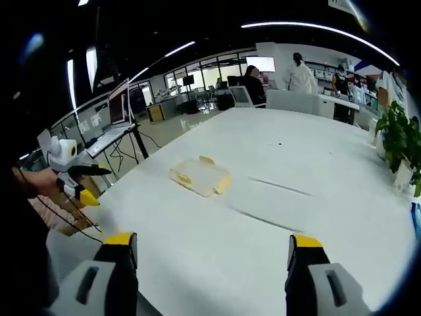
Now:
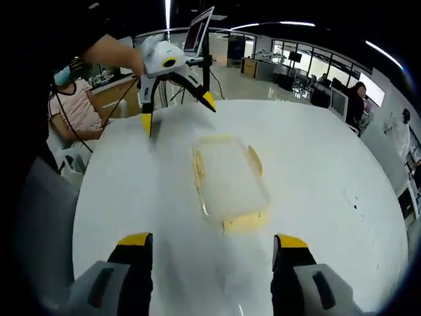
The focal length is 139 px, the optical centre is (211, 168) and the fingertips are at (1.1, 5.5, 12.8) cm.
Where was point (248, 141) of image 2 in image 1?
[196, 155]
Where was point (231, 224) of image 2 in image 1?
[218, 187]
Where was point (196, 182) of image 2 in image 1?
[187, 187]
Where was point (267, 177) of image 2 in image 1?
[219, 163]
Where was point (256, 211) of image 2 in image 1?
[225, 177]
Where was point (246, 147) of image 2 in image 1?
[197, 159]
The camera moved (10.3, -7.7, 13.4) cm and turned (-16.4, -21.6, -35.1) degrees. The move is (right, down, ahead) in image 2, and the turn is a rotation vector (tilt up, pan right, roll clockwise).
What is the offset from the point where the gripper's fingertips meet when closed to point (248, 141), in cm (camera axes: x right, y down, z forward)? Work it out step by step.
Same point in image 1: (196, 155)
Lens distortion: too large to triangulate
Estimated depth ~ 30.3 cm
Right of the camera ~ 8.5 cm
Down from the camera ~ -6.2 cm
Offset = (right, down, depth) - fingertips = (8.5, -6.2, 30.3) - (1.1, 5.5, 12.8) = (7.4, -11.7, 17.5) cm
Would closing now pinch that exact spot? no
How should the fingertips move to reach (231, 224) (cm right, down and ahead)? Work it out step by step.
Same point in image 1: (218, 187)
Lens distortion: small
Without the rotation = (218, 187) rotated by (16.4, 21.6, 35.1) degrees = (270, 166)
Shift in y = 166 - 224 = -58 px
Pixels from centre = 166 - 168 = -2 px
Depth = (focal length * move down - pixels from centre * move ahead) / shift = (139 * (-7.7) - (-2) * 13.4) / (-58) = (-1070.3 - (-26.8)) / (-58) = -1043.5 / (-58) = 18.0 cm
Right of the camera ~ 2.7 cm
Down from the camera ~ 7.7 cm
Offset = (right, down, depth) - fingertips = (2.7, 7.7, 18.0) - (1.1, 5.5, 12.8) = (1.6, 2.2, 5.2) cm
Would closing now pinch that exact spot? no
